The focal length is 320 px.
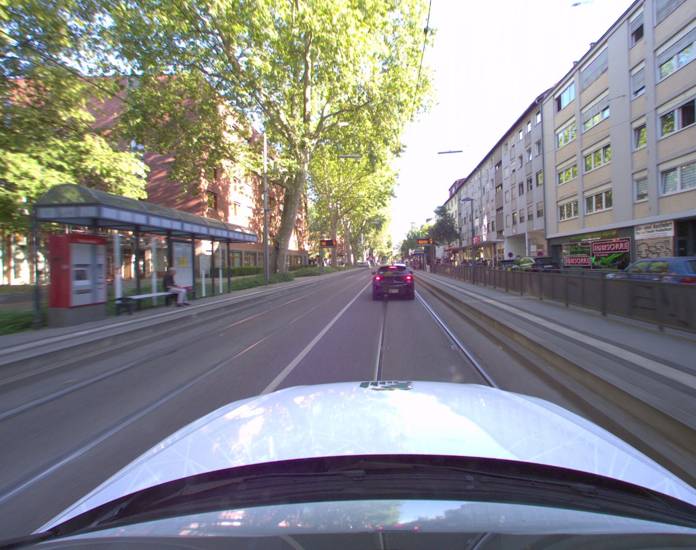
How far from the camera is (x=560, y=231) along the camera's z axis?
2357 cm

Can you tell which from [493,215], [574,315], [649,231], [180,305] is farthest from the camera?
[493,215]

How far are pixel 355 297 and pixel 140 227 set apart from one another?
784 cm

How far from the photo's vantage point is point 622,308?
19.0 feet

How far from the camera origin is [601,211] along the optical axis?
18.6 m

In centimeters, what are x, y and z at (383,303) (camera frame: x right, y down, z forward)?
(140, 102, 1189)

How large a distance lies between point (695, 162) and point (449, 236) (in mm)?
37118

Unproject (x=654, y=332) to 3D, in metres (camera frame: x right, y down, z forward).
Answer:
(5.00, 0.93, 4.76)

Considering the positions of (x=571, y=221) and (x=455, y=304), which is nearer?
(x=455, y=304)

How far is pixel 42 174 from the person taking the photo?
16095 millimetres

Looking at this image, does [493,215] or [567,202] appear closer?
[567,202]

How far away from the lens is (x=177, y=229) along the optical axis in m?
9.46

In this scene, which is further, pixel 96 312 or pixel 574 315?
pixel 96 312

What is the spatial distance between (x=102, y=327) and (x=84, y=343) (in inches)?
49.3

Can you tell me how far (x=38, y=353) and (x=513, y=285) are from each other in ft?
40.1

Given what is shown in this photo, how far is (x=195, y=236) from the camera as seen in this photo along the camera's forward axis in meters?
12.5

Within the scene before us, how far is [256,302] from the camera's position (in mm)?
12004

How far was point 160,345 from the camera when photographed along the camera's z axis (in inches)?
263

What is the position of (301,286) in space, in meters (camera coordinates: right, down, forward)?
(-2.47, 0.58, 18.49)

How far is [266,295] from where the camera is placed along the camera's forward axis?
13.4m

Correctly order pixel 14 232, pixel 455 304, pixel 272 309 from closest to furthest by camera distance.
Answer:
pixel 455 304, pixel 272 309, pixel 14 232

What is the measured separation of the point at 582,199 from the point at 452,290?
15.4 metres

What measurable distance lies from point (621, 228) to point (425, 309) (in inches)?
621
